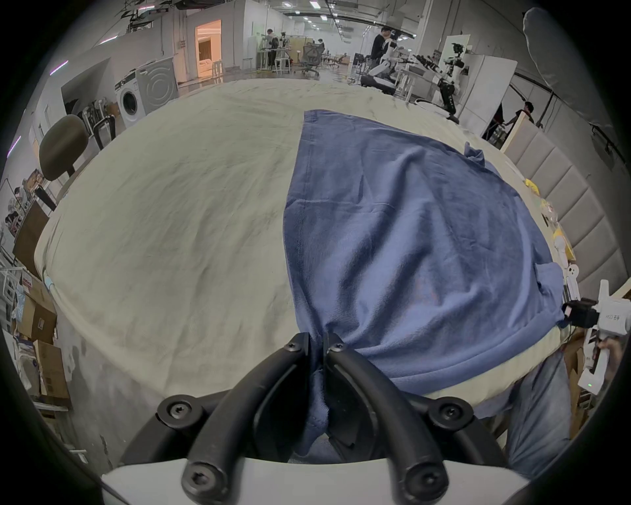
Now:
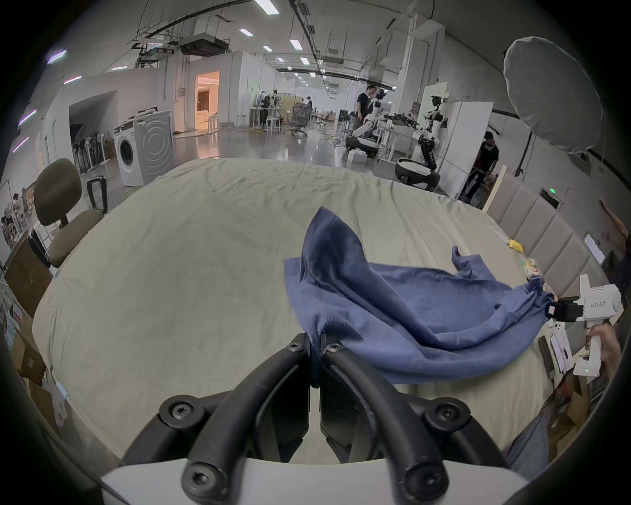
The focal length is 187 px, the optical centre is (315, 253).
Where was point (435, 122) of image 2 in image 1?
[455, 68]
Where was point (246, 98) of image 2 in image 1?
[252, 42]
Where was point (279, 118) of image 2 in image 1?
[289, 59]
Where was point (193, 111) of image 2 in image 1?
[195, 61]
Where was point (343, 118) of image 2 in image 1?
[359, 61]
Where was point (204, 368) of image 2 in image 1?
[206, 188]
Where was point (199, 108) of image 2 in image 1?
[201, 58]
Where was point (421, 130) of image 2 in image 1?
[441, 73]
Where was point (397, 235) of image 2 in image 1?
[412, 127]
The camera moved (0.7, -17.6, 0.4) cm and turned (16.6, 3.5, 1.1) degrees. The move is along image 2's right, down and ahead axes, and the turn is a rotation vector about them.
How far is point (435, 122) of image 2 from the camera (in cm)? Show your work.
Match in image 1: (455, 68)
Lens distortion: too large to triangulate
Estimated depth ~ 182.9 cm
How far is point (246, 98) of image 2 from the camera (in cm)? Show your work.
Match in image 1: (252, 42)
Lens distortion: too large to triangulate
Estimated depth ~ 477.1 cm
